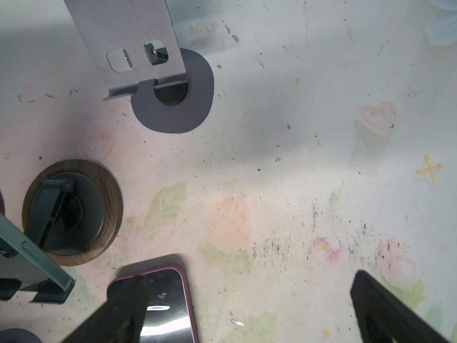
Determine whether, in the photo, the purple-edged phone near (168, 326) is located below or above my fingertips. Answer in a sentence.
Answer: The purple-edged phone near (168, 326) appears below the fingertips in the photo.
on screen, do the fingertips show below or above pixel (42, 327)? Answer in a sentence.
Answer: The fingertips appear above pixel (42, 327) in the picture.
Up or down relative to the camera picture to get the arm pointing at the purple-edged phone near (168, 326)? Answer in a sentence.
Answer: In the gripper's camera frame, the direction toward the purple-edged phone near (168, 326) is down.
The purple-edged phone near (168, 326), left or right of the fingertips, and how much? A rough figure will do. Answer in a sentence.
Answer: The side-to-side move that centers the gripper on the purple-edged phone near (168, 326) is 7 centimetres left.
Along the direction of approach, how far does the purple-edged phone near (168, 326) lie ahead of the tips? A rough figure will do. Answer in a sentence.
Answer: The axial distance from the jaws to the purple-edged phone near (168, 326) is 5 centimetres.
